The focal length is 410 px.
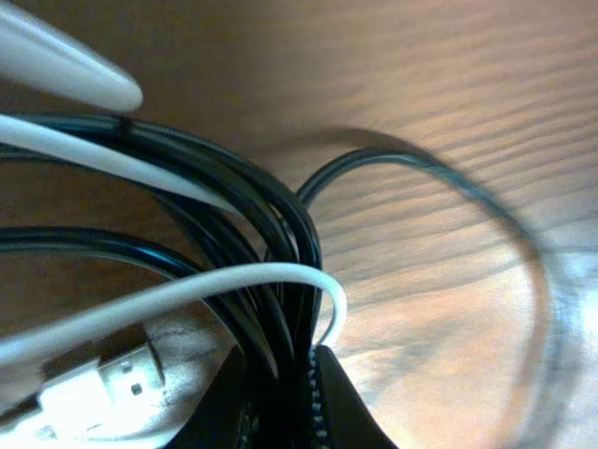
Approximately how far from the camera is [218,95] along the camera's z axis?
0.098 metres

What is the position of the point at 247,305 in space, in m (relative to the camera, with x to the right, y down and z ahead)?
(-0.012, 0.019, 0.097)

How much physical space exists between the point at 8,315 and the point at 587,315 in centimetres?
20.1

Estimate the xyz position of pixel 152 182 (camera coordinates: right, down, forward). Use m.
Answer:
(-0.034, -0.010, 0.093)

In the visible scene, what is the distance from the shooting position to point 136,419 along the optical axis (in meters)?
0.106

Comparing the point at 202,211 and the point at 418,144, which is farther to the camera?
the point at 418,144

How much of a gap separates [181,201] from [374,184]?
5.5 cm

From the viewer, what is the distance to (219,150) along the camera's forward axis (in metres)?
0.098

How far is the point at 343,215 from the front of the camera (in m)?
0.117

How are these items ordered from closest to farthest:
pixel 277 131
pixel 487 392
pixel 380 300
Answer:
pixel 277 131, pixel 380 300, pixel 487 392

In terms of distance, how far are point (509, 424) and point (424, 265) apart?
0.086 metres

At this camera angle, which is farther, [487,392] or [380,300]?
[487,392]

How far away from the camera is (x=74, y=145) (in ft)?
0.275

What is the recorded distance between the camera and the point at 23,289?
9.0 centimetres

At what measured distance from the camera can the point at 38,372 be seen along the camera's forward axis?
0.095 meters

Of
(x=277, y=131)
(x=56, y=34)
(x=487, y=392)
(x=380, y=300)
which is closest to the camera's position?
(x=56, y=34)

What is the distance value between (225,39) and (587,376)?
19.6 cm

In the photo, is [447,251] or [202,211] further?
[447,251]

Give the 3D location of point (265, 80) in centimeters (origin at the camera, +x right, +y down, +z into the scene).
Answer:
(-0.9, -3.6, 10.1)

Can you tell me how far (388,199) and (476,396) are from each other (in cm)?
8.8

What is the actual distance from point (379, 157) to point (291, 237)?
36mm

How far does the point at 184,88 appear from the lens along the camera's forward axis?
9.4 centimetres

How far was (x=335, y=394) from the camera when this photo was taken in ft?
0.231
